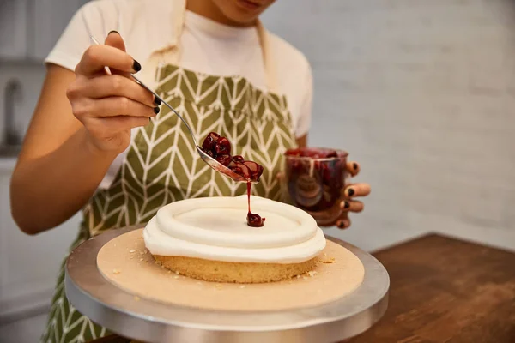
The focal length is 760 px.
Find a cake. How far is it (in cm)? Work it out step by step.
Pixel: (233, 240)
Opposite edges: (143, 235), (324, 245)
Size in pixels = √((324 − 143)² + (245 − 235)²) = 181 px
Physical size ≈ 16.5 cm
Distance = focal length × physical size ÷ size in pixels = 760 × 16.5 ÷ 181 = 69.3 cm
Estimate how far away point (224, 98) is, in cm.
106.3
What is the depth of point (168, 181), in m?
0.972
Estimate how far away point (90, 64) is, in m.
0.679
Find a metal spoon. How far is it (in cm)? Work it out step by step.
Pixel: (199, 149)
Opposite edges: (91, 36), (245, 182)
Size in pixels = √((245 − 91)² + (182 − 36)²) = 212 px
Physical size ≈ 21.2 cm
Distance = focal length × physical size ÷ size in pixels = 760 × 21.2 ÷ 212 = 76.0 cm
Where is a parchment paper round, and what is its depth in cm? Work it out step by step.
Pixel: (226, 296)
Opposite edges: (99, 270), (357, 285)
Size in pixels = √((357 − 99)² + (285 − 270)²) = 258 px
Physical size ≈ 22.7 cm
Distance = focal length × physical size ÷ size in pixels = 760 × 22.7 ÷ 258 = 66.9 cm
